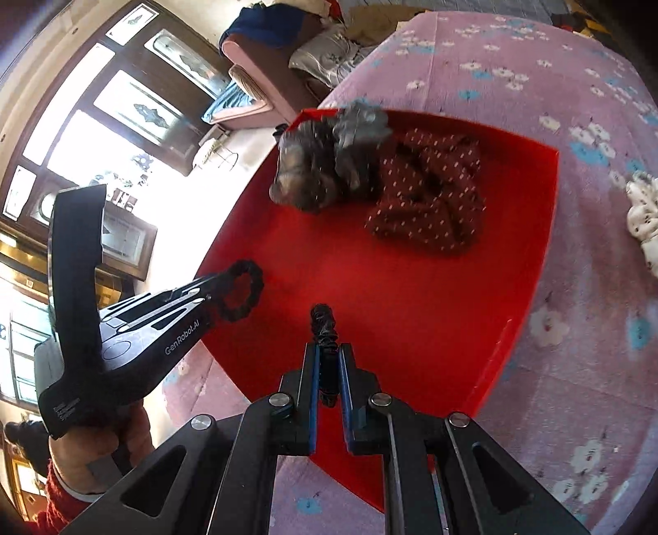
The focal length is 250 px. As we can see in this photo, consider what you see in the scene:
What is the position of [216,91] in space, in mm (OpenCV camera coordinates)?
(-1447, -2573, 2410)

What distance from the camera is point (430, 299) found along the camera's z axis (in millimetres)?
144

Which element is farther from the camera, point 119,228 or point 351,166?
point 119,228

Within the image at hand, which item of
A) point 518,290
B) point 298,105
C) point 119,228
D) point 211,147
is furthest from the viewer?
point 119,228

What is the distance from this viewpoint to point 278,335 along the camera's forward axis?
191 millimetres

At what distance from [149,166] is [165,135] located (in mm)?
550

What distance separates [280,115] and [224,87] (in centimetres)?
190.1

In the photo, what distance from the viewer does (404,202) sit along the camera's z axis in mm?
138

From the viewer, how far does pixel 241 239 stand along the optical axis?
0.229 meters

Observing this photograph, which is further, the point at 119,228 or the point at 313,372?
the point at 119,228

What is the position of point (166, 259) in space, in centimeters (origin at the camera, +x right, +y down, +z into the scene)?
(-163.2, -25.5, 221.9)

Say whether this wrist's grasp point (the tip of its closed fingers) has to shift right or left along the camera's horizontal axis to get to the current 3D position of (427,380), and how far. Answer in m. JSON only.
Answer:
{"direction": "right", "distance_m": 0.058}

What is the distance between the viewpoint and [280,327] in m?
0.192

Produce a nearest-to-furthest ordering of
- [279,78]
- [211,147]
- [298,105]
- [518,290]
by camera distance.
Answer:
[518,290] < [279,78] < [298,105] < [211,147]

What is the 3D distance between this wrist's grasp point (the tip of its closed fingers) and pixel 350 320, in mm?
42

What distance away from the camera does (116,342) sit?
9.6 cm

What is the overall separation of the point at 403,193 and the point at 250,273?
13.6 cm

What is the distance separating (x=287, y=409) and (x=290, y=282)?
135 mm

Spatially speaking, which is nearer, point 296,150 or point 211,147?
point 296,150

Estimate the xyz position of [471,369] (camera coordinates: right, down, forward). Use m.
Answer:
(0.082, 0.048, 0.119)

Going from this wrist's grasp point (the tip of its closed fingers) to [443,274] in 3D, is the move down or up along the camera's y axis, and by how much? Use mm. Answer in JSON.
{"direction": "up", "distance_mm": 42}

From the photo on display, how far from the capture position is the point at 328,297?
0.180 m

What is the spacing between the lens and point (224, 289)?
0.644 feet

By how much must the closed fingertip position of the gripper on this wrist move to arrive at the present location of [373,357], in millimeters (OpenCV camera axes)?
(29, 10, 22)

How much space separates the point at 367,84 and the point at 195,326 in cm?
32.8

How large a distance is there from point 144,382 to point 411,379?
0.143 m

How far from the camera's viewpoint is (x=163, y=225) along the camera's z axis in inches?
103.96
